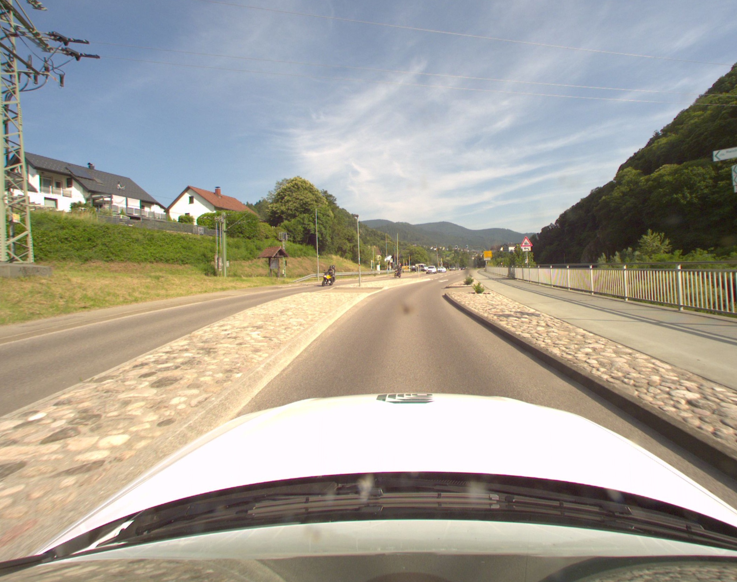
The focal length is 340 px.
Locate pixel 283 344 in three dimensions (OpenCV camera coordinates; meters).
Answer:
(-1.40, 0.88, 6.03)

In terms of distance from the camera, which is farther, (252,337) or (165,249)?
(165,249)

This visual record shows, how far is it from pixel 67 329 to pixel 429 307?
10.8 meters

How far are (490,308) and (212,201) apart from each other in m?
64.7

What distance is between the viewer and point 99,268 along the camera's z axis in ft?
108

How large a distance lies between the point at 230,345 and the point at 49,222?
38.1 m

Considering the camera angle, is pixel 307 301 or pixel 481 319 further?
pixel 307 301

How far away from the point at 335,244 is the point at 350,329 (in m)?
68.7

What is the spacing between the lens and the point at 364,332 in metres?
7.88

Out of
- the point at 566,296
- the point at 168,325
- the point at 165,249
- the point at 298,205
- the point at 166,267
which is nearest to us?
the point at 168,325

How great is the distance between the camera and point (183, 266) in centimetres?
4057

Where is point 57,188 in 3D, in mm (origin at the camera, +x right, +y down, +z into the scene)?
(-40943, -13574, 48654)

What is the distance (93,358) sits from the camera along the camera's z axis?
245 inches

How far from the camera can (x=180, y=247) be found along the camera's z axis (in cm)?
4403

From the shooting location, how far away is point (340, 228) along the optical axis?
79.5m

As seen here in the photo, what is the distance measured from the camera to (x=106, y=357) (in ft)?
20.6

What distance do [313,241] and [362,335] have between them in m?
68.7

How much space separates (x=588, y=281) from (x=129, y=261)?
130ft

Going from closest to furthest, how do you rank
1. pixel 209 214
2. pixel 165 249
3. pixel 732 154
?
pixel 732 154, pixel 165 249, pixel 209 214

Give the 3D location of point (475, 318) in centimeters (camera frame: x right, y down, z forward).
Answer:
(311, 77, 965)

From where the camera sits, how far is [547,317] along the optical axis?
844 centimetres

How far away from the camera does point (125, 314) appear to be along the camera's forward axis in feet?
41.2

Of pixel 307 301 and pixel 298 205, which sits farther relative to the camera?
pixel 298 205
